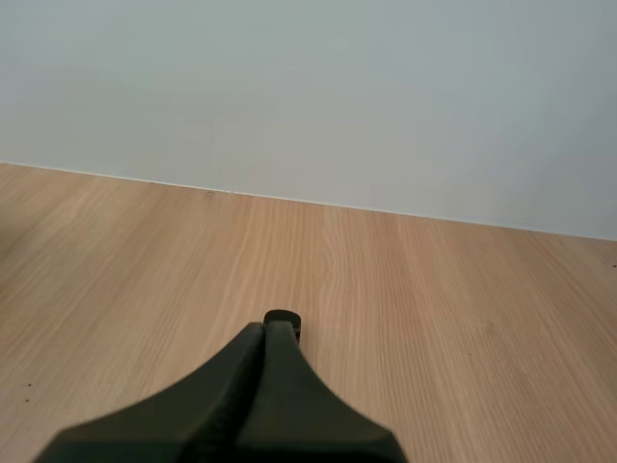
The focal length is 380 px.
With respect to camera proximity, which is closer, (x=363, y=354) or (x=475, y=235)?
(x=363, y=354)

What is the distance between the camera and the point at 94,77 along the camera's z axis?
14.29 inches

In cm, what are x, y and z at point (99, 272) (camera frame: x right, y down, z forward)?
(-17.2, 3.0, 30.3)

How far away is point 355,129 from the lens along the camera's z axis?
38.1cm

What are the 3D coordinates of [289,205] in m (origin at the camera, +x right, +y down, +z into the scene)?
(-0.024, -0.033, 0.421)

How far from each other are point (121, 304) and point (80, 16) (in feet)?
0.860

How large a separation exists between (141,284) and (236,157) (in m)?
0.173

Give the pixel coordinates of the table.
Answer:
[434,290]

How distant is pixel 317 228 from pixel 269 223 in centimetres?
5.0

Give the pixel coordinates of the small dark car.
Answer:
(281, 316)

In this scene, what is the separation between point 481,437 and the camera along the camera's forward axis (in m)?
0.228

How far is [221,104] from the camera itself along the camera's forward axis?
372mm

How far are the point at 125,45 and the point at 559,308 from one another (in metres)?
0.466

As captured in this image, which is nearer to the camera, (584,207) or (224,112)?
(224,112)

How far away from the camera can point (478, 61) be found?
1.109 feet

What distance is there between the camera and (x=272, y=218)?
1.303 feet

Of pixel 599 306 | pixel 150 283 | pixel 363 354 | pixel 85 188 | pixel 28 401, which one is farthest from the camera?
pixel 85 188

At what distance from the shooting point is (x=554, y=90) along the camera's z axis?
35.0cm

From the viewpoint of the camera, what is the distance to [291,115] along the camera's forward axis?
0.375m
